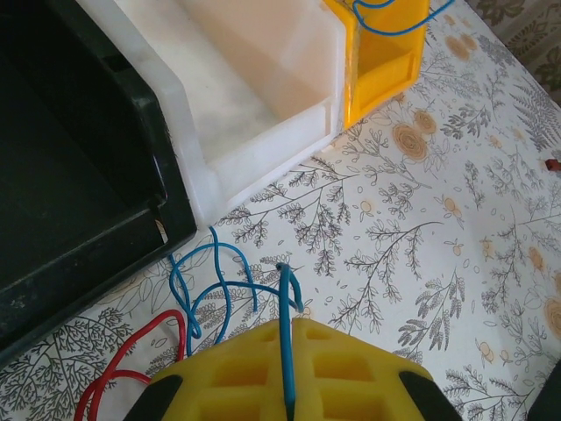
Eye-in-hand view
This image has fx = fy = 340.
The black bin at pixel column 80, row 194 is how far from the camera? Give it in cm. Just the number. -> 16.7
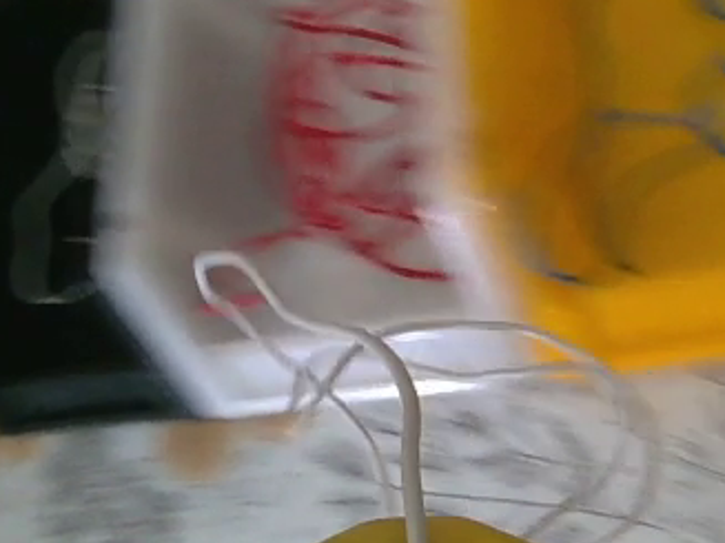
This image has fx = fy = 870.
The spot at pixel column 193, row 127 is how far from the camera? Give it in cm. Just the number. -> 30.6
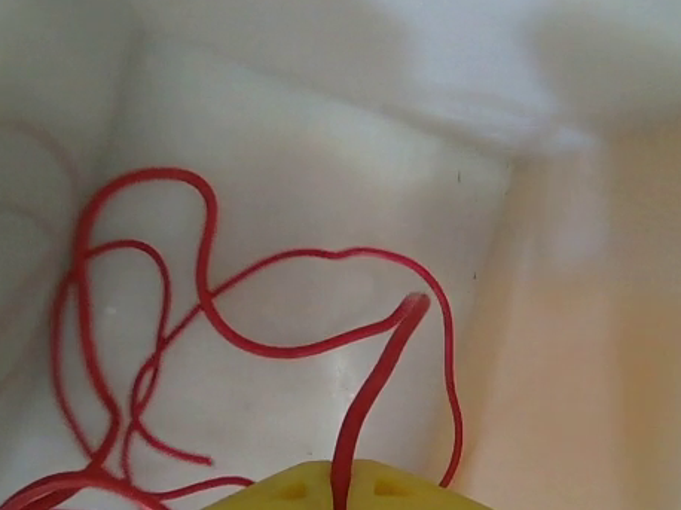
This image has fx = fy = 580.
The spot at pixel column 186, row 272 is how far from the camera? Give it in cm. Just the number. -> 13.5
